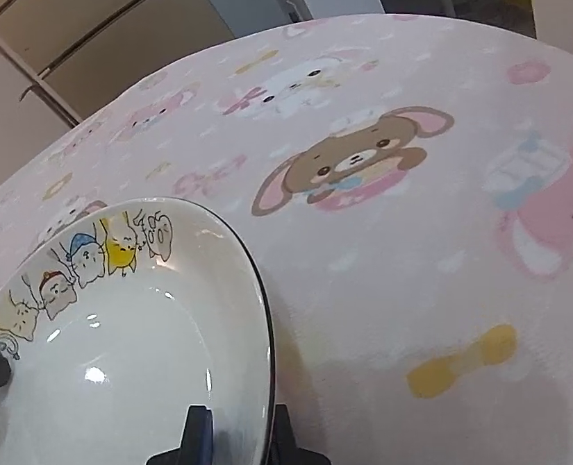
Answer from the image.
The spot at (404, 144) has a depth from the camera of 18.2cm.
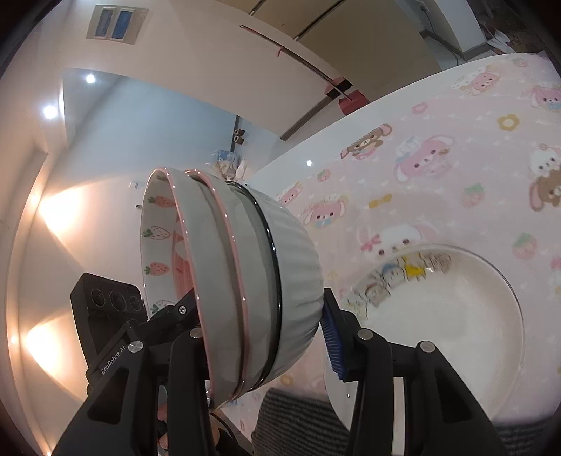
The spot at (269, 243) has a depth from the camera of 8.8cm.
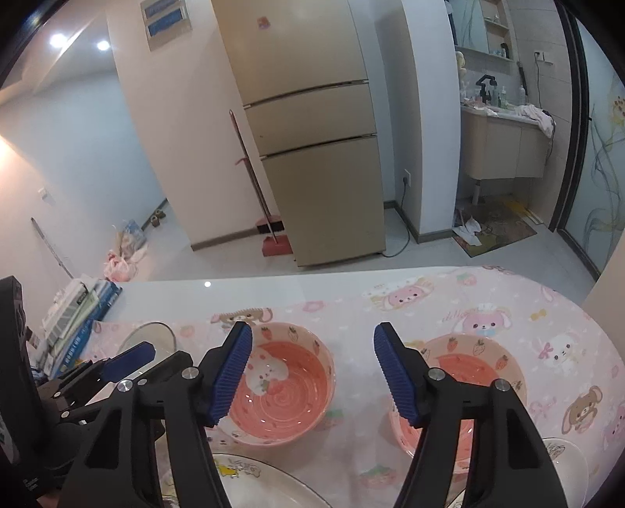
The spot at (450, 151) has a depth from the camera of 97.9cm.
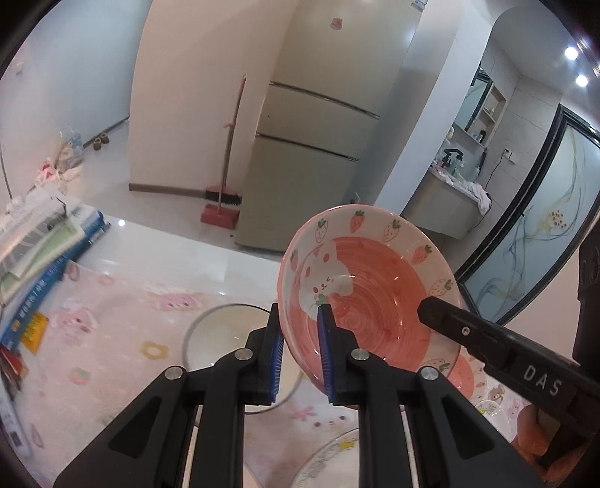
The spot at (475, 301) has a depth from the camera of 163.4cm.
